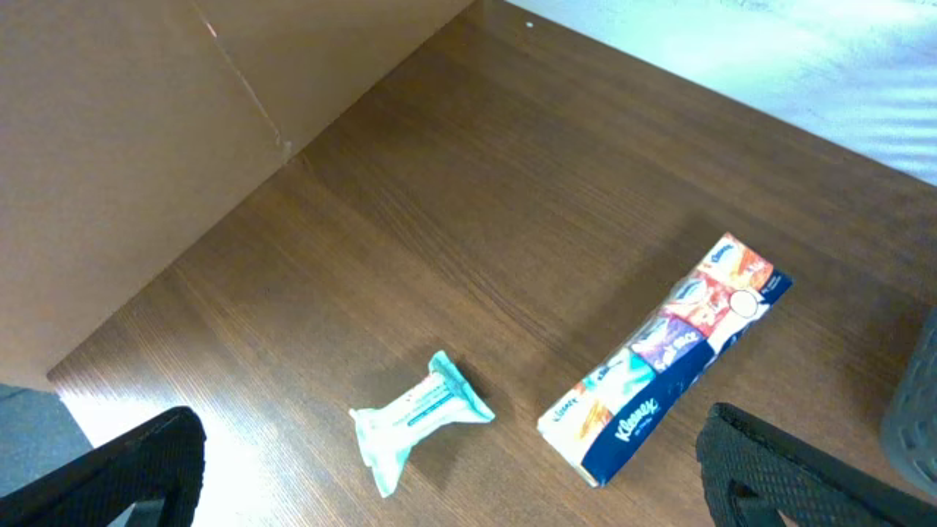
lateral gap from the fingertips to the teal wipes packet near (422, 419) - left by 0.04 m
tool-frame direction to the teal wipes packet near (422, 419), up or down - down
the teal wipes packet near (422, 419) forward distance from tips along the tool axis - 0.25 m
